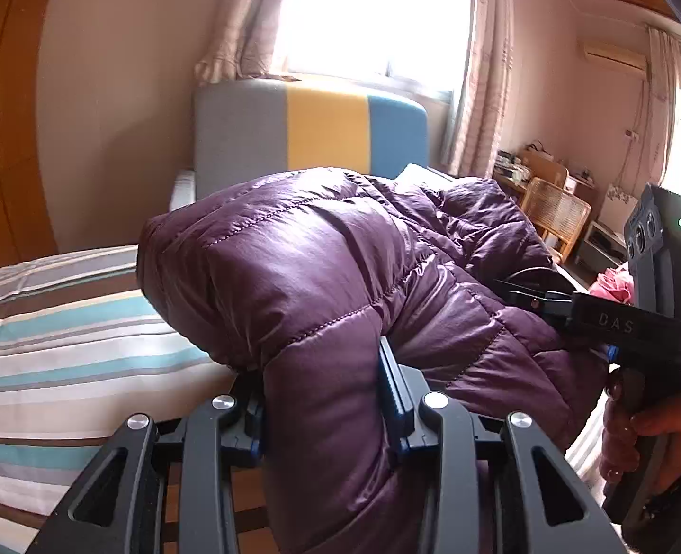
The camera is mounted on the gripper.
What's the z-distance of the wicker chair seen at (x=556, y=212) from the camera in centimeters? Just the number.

133.7

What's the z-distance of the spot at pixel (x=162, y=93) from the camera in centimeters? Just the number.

95.2

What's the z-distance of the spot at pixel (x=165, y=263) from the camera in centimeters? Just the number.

11.2

